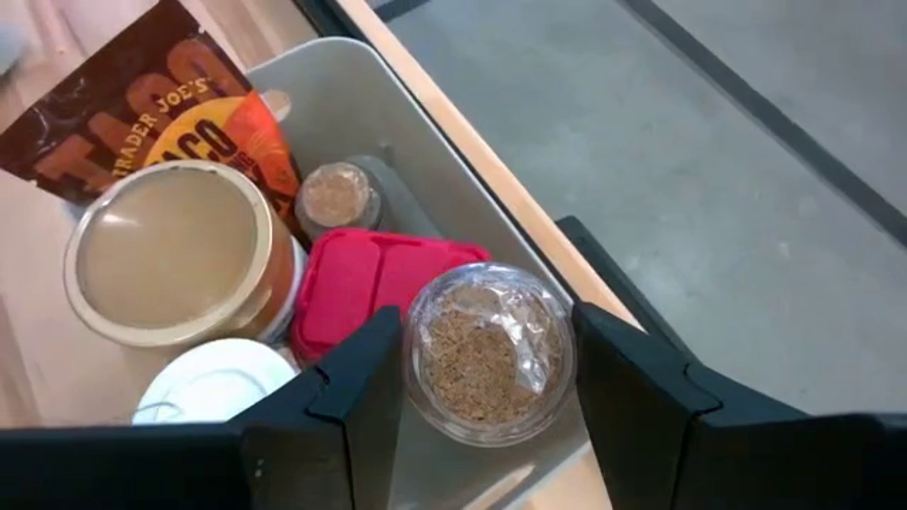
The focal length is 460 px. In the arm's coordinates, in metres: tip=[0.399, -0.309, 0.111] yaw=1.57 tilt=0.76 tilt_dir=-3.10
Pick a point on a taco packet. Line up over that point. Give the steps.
Taco packet: at (142, 98)
Spot straight below the gripper: (495, 330)
Error right in the image: about -0.121 m
Error up in the image: about 0.087 m
Image right, in the arm's axes = (cos(yaw), sin(yaw)) = (cos(1.57), sin(1.57)) = (0.001, 1.000)
Image up, in the arm's axes = (-sin(yaw), cos(yaw)) = (-1.000, 0.001)
Move = error right * image right + error up * image up = -0.121 * (0.001, 1.000) + 0.087 * (-1.000, 0.001) = (-0.087, -0.121) m
Target = tip + move = (0.399, -0.309) + (-0.087, -0.121) = (0.312, -0.430) m
Distance to move = sqrt((-0.087)^2 + (-0.121)^2) = 0.149 m
Already lined up (within 0.02 m)? 0.149 >= 0.02, so no
